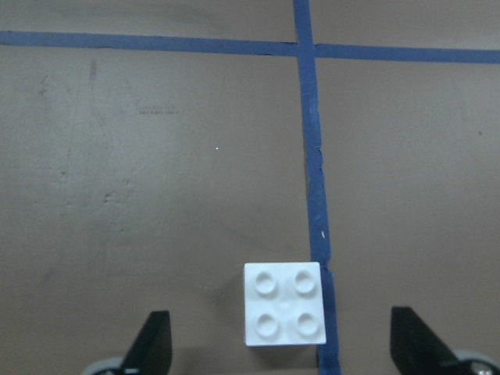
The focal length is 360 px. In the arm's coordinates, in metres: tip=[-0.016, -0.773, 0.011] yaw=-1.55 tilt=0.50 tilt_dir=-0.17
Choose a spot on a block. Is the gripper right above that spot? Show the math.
Block: at (283, 293)
Spot straight below the gripper: (278, 318)
Error right in the picture ≈ 0.001 m
Error up in the picture ≈ 0.009 m
Picture right, in the arm's axes = (cos(yaw), sin(yaw)) = (cos(-1.55), sin(-1.55)) = (0.021, -1.000)
Picture up, in the arm's axes = (-sin(yaw), cos(yaw)) = (1.000, 0.021)
Move = error right · picture right + error up · picture up = 0.001 · (0.021, -1.000) + 0.009 · (1.000, 0.021) = (0.009, -0.001) m
Goal = tip + move = (-0.016, -0.773) + (0.009, -0.001) = (-0.007, -0.774) m
Distance to move = √(0.009² + (-0.001)²) = 0.009 m
Lined up (within 0.02 m)? 0.009 < 0.02, so yes
